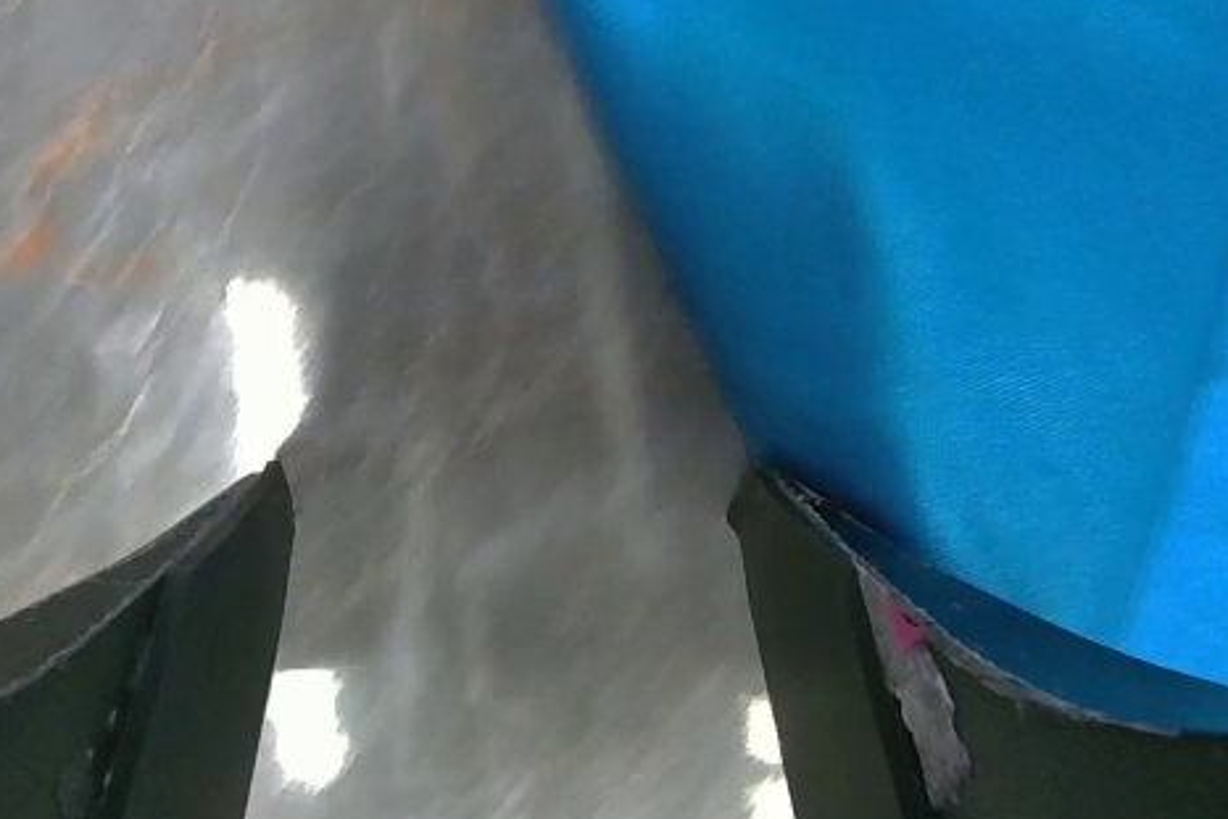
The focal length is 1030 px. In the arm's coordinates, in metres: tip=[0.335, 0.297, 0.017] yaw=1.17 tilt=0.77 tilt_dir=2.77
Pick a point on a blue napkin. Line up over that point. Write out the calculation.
Blue napkin: pixel (918, 3)
Spot straight below the gripper: (517, 492)
Gap right in the image ≈ 0.055 m
Gap up in the image ≈ 0.069 m
Image right, in the arm's axes = (cos(yaw), sin(yaw)) = (cos(1.17), sin(1.17)) = (0.390, 0.921)
Image up, in the arm's axes = (-sin(yaw), cos(yaw)) = (-0.921, 0.390)
Move = gap right × image right + gap up × image up = 0.055 × (0.390, 0.921) + 0.069 × (-0.921, 0.390) = (-0.042, 0.078) m
New position = tip + move = (0.335, 0.297) + (-0.042, 0.078) = (0.293, 0.375) m
Distance to move = √((-0.042)² + 0.078²) = 0.089 m
Lined up to begin with (within 0.02 m)? 0.089 ≥ 0.02, so no
